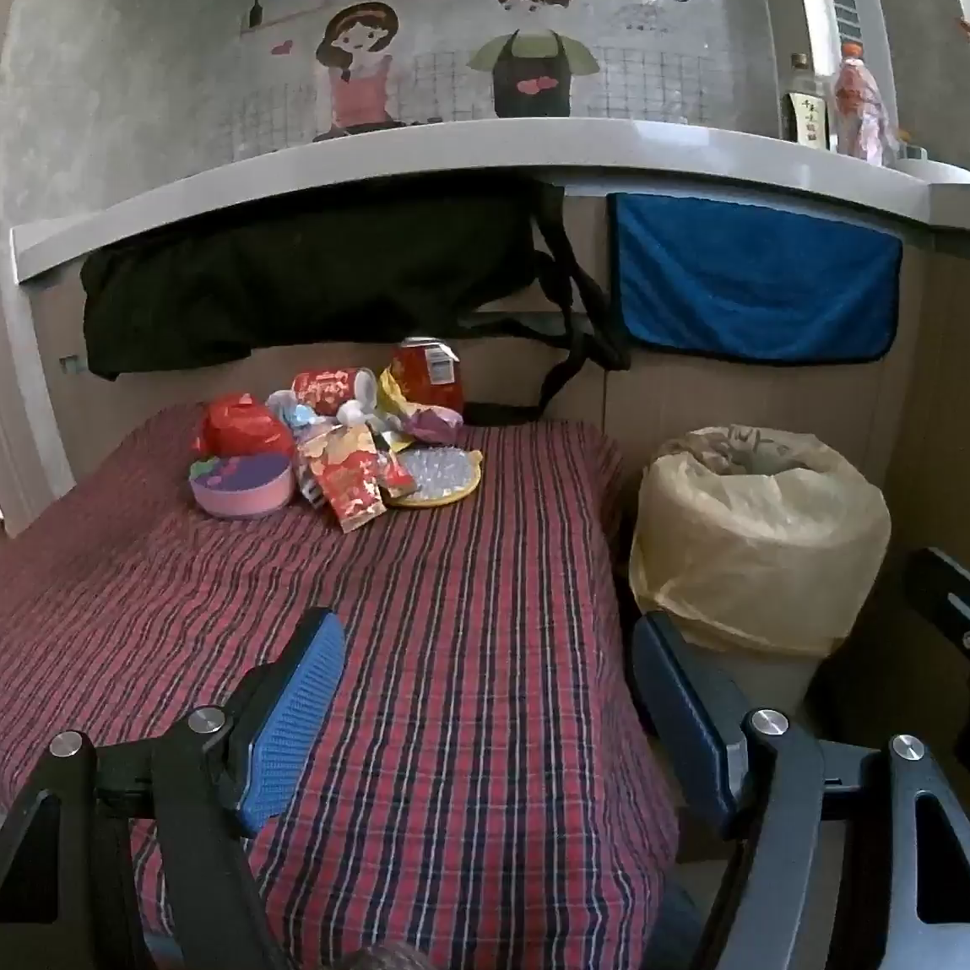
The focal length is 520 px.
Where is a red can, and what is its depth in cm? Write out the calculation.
Pixel: (425, 365)
Edges: (391, 363), (460, 378)
Size in pixels = √((460 − 391)² + (378 − 363)²) = 71 px
Physical size ≈ 7.4 cm
Distance from the camera = focal length × physical size / size in pixels = 520 × 7.4 / 71 = 54.2 cm
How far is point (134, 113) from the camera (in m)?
0.732
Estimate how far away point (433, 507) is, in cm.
42.6
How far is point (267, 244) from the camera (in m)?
0.523
